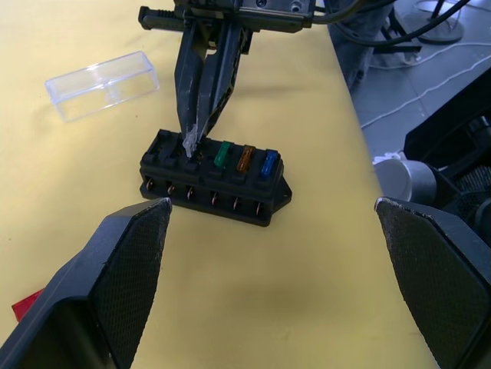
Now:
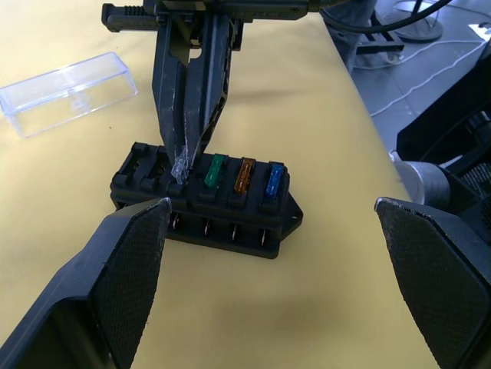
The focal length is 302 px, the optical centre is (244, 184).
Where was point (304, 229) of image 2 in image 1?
[294, 206]
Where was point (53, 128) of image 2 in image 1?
[89, 115]
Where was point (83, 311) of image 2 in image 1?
on the gripper
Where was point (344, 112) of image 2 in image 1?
[339, 111]
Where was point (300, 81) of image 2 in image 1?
[302, 82]
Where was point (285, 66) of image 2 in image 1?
[291, 68]
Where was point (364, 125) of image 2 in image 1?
[355, 123]
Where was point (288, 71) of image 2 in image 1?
[293, 73]
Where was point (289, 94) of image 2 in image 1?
[292, 93]
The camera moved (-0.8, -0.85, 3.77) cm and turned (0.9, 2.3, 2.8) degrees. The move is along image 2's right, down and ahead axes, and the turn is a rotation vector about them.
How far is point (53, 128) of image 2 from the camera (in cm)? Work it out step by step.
Match in image 1: (89, 115)
Lens distortion: small
Without the rotation = (89, 115) rotated by (-0.9, -2.3, -2.8) degrees = (71, 127)
Parallax in x = 71 - 53 = 18 px
Pixels from centre = 71 - 244 = -173 px
Depth = (focal length · move right - pixels from centre · move ahead) / parallax = (302 · (-0.8) - (-173) · 3.77) / 18 = (-241.6 - (-652.21)) / 18 = 410.61 / 18 = 22.8 cm
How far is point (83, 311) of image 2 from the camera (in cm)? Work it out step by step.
Match in image 1: it moves with the camera, so can't triangulate
Depth ≈ 5.6 cm
